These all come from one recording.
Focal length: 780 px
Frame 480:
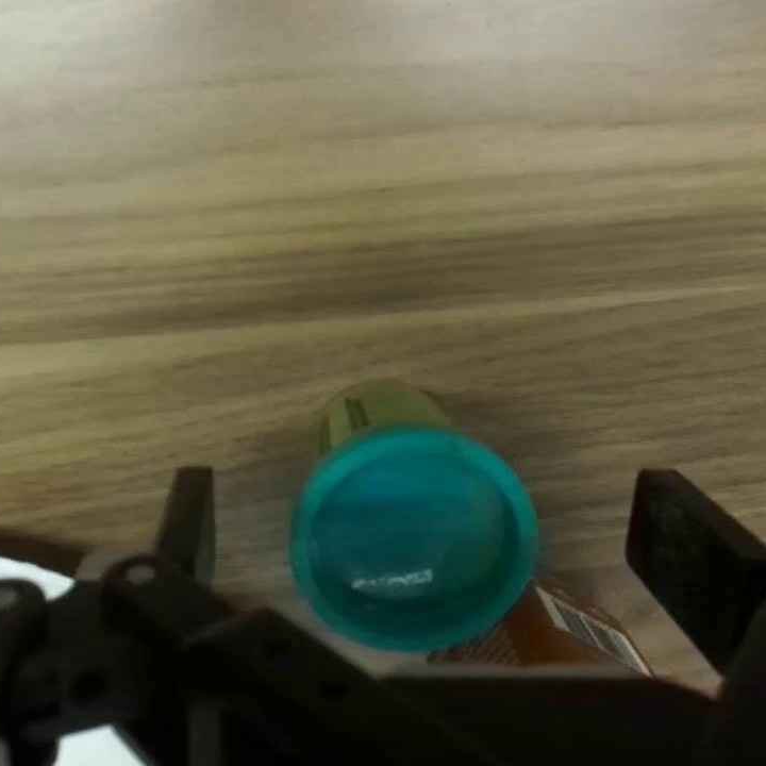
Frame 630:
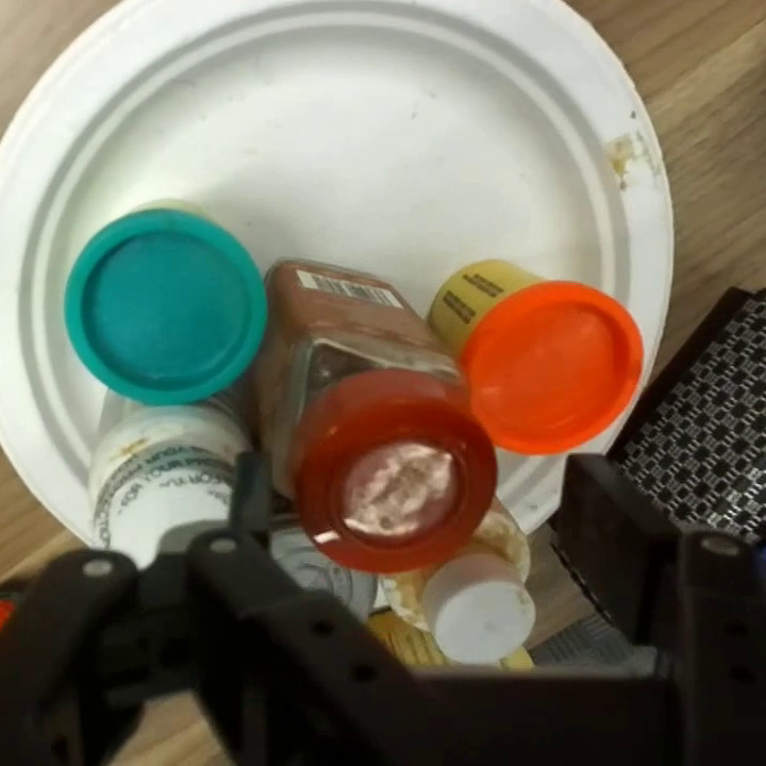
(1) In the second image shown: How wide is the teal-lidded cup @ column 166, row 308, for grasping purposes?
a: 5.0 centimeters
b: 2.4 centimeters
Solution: a: 5.0 centimeters
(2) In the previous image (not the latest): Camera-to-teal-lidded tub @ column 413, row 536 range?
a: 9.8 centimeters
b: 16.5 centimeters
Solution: b: 16.5 centimeters
